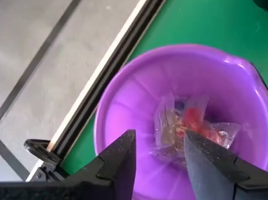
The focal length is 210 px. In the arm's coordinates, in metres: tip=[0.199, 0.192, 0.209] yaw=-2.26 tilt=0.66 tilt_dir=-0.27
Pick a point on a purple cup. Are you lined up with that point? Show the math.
Purple cup: pixel (235, 101)
Where the gripper would land, going straight down: (193, 149)
Gap right in the image ~ 0.053 m
Gap up in the image ~ 0.049 m
Image right, in the arm's axes = (cos(yaw), sin(yaw)) = (cos(-2.26), sin(-2.26)) = (-0.636, -0.772)
Image up, in the arm's axes = (-sin(yaw), cos(yaw)) = (0.772, -0.636)
Move = gap right * image right + gap up * image up = 0.053 * (-0.636, -0.772) + 0.049 * (0.772, -0.636) = (0.004, -0.072) m
Target = tip + move = (0.199, 0.192) + (0.004, -0.072) = (0.203, 0.120) m
Length of the move = sqrt(0.004**2 + (-0.072)**2) = 0.072 m
Lined up (within 0.02 m)? 0.072 >= 0.02, so no
